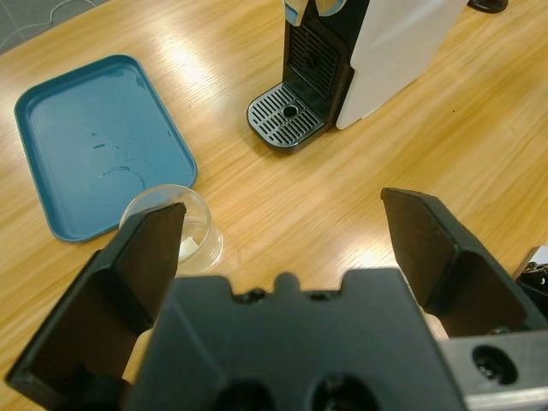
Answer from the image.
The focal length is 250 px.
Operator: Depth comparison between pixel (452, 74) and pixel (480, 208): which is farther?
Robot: Pixel (452, 74)
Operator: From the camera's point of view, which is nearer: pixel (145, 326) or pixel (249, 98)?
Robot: Pixel (145, 326)
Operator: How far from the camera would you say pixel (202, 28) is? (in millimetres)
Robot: 388 millimeters
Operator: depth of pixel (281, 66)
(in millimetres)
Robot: 374 millimeters
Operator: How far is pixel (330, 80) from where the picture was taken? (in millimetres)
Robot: 264 millimeters
